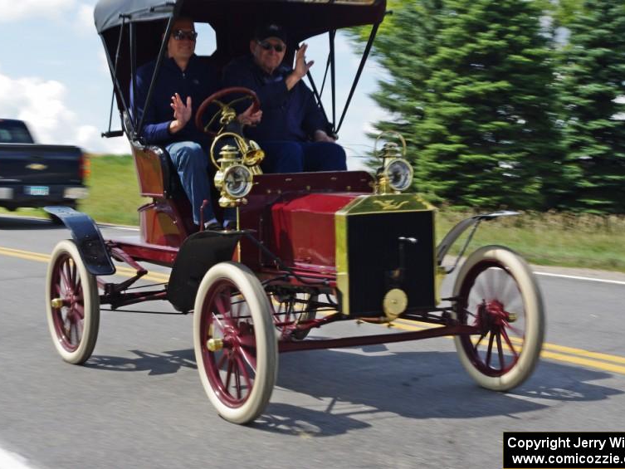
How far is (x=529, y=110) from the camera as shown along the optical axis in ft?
65.7

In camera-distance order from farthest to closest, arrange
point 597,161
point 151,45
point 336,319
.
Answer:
point 597,161, point 151,45, point 336,319

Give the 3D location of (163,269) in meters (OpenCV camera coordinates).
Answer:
(-1.72, 0.40, 11.39)

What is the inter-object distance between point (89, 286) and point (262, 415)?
1.77 m

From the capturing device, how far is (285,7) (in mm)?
7319

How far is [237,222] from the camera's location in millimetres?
5836

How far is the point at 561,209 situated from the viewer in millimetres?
21063

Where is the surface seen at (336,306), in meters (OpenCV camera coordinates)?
(0.13, 0.40, 5.45)

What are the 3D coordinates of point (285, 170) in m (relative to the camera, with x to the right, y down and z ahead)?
(-0.18, -0.42, 6.47)

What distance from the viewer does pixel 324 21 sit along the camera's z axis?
7685 millimetres

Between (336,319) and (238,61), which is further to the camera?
(238,61)

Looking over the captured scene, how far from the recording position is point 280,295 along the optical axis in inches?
239

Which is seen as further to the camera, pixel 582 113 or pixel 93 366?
pixel 582 113

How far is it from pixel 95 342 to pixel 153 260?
2.20 feet

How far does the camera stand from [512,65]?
19.4 meters

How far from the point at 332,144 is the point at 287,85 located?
0.54 metres

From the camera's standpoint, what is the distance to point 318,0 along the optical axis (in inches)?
256

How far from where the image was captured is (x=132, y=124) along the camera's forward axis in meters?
6.83

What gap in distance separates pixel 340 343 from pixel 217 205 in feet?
5.11

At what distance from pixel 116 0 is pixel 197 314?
2641 millimetres

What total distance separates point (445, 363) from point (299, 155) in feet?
5.55

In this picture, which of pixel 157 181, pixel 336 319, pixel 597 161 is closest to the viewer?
pixel 336 319

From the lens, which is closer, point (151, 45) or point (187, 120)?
point (187, 120)
